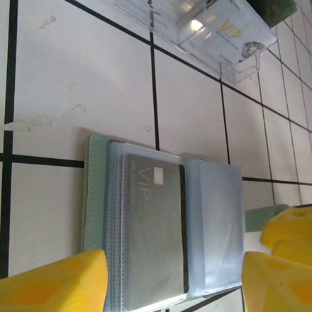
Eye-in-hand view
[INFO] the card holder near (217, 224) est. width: 97mm
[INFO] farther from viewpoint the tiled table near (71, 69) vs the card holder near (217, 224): The card holder
